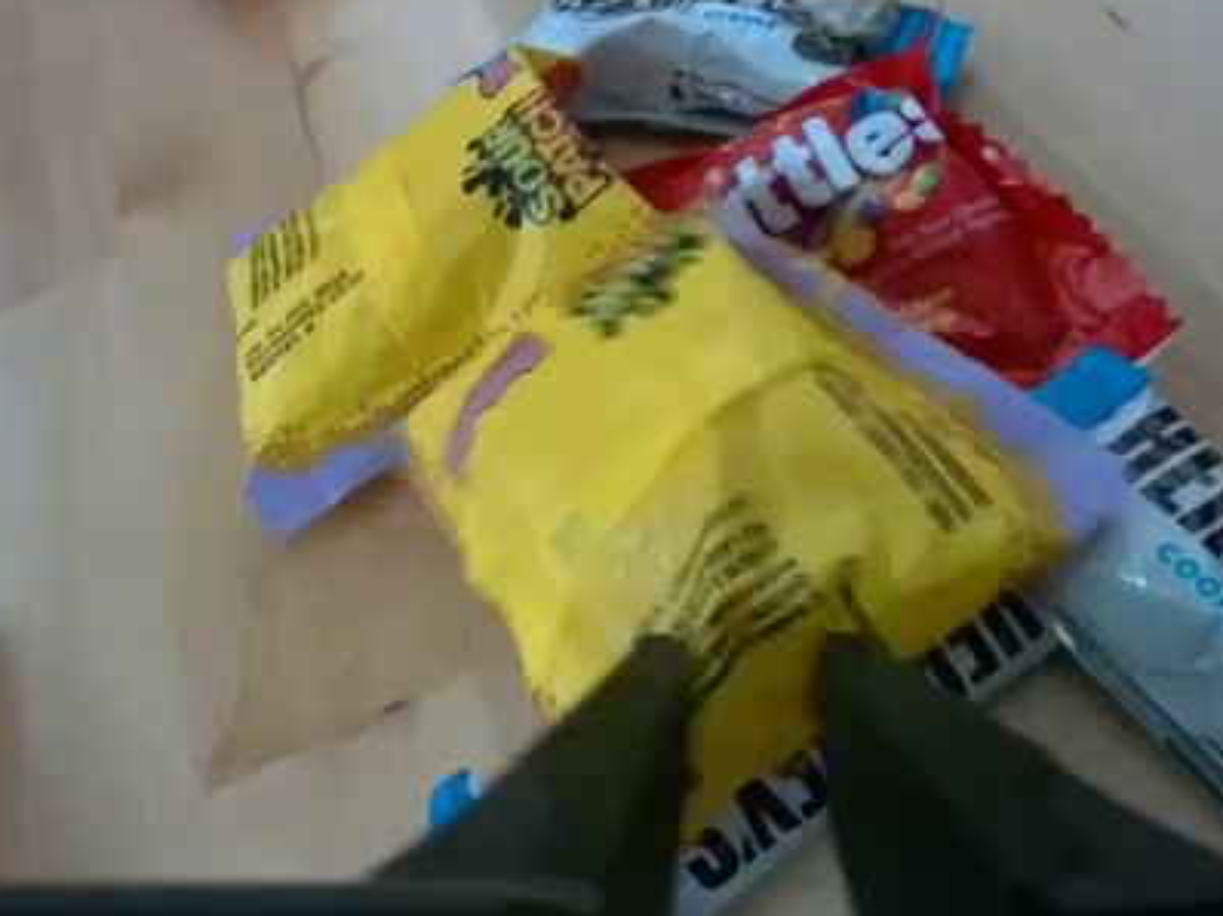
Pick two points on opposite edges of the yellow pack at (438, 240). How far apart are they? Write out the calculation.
Actual size ≈ 6.8 cm
Edge pixels: (240, 390), (580, 133)
Size in the image = √((580 − 240)² + (390 − 133)²) = 426 px
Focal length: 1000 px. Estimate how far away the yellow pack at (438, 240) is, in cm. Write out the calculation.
Depth = focal length × actual size ÷ size in the image = 1000 × 6.8 ÷ 426 = 16.0 cm
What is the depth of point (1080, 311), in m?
0.129
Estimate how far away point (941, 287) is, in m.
0.136
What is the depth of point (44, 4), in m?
0.264
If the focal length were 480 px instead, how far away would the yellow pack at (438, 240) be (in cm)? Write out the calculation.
Depth = focal length × actual size ÷ size in the image = 480 × 6.8 ÷ 426 = 7.7 cm
